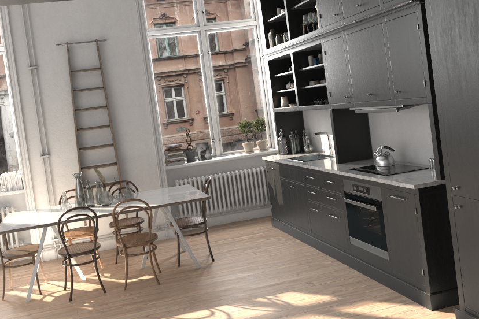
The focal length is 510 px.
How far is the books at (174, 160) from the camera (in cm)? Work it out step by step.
Endpoints: (166, 161), (184, 159)
True size ≈ 26.2 cm
Apparent size = sqrt((184 - 166)^2 + (161 - 159)^2) = 18 px
Depth = focal length * true size / apparent size = 510 * 26.2 / 18 = 742.3 cm
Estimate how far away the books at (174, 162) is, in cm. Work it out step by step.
Endpoints: (166, 162), (184, 161)
True size ≈ 26.8 cm
Apparent size = sqrt((184 - 166)^2 + (162 - 161)^2) = 18 px
Depth = focal length * true size / apparent size = 510 * 26.8 / 18 = 759.3 cm
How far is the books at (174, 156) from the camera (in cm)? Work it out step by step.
Endpoints: (166, 157), (184, 156)
True size ≈ 26.6 cm
Apparent size = sqrt((184 - 166)^2 + (157 - 156)^2) = 18 px
Depth = focal length * true size / apparent size = 510 * 26.6 / 18 = 753.7 cm
